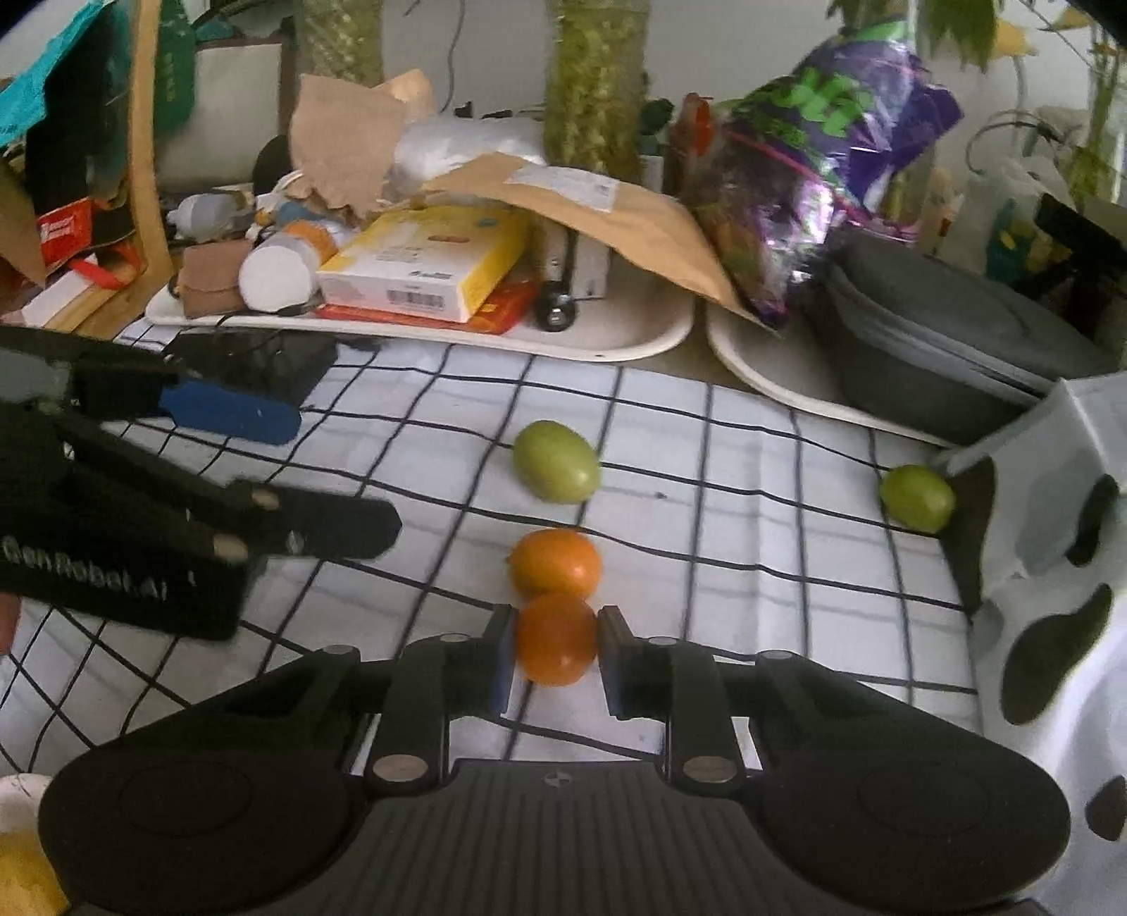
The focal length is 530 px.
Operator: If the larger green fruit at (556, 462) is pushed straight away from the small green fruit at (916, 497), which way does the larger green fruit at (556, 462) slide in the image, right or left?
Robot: Left.
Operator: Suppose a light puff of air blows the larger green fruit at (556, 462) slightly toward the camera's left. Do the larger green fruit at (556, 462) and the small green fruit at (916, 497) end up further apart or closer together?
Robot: Further apart.
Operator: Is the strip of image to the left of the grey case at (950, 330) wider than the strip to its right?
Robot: Yes.
